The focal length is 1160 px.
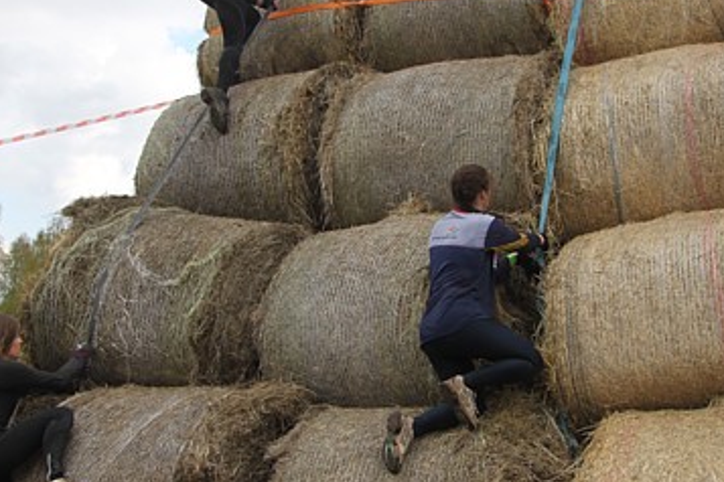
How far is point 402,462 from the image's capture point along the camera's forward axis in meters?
5.28

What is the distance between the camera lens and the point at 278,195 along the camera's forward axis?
7.39 metres

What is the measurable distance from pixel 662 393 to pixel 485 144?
1840 mm

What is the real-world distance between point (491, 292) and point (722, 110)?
148 cm

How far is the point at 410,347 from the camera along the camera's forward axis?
19.4 ft

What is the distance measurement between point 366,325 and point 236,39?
2.78 m

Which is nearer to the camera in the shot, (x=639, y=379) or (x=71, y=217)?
(x=639, y=379)

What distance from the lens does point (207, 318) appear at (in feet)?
21.3

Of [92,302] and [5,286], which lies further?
[5,286]

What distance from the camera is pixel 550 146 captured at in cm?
620

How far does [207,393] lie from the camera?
607 cm

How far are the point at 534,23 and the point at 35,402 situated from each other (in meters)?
3.69

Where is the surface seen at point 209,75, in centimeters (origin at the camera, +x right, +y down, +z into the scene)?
(-110, -121, 856)

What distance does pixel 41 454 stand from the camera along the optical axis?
6165 millimetres

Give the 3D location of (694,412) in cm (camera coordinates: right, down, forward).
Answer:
(152, 78, 518)

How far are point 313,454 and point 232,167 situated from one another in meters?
2.59

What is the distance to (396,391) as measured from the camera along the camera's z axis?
601 cm

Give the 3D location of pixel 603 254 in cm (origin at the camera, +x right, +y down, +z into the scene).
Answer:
(117, 6, 557)

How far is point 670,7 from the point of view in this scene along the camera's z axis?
6426mm

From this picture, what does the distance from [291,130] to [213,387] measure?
6.14 feet

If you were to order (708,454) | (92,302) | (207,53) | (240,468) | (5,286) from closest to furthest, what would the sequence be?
(708,454)
(240,468)
(92,302)
(207,53)
(5,286)

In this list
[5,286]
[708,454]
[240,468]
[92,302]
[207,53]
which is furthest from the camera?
[5,286]

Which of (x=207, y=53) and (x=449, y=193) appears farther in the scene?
(x=207, y=53)
